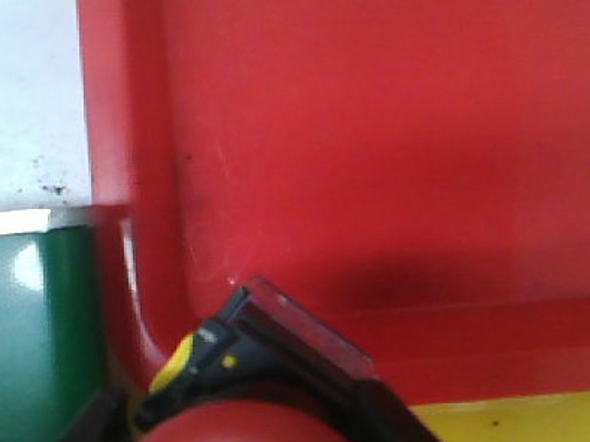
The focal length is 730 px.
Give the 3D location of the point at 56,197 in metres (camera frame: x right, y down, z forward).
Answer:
(-0.080, -0.008, 0.242)

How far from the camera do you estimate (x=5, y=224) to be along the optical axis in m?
0.174

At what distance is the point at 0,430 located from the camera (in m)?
0.174

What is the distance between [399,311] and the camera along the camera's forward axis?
0.243 m

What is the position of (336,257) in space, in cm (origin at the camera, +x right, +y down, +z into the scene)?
(1.4, 1.2, 24.3)

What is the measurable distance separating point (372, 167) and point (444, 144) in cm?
2.5

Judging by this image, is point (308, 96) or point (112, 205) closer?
point (112, 205)

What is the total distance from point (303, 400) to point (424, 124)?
0.161 m

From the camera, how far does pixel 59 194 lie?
0.242 meters

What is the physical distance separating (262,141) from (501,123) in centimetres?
7.9

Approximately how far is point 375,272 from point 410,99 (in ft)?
0.192

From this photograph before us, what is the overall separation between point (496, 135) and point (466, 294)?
5.4 cm

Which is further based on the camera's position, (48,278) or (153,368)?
(153,368)

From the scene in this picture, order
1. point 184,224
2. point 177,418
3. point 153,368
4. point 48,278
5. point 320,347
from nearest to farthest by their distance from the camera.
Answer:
point 177,418, point 320,347, point 48,278, point 153,368, point 184,224

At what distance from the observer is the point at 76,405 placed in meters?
0.178

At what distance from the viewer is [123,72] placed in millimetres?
213

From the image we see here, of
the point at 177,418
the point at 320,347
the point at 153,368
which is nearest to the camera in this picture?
the point at 177,418

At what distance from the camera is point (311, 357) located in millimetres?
116

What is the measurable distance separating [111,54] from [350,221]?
0.092 metres

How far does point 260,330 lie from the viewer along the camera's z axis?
11.5cm

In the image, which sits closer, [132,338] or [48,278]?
[48,278]

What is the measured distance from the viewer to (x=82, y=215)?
17.8 centimetres

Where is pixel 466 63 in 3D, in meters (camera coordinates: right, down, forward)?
(0.056, -0.052, 0.251)
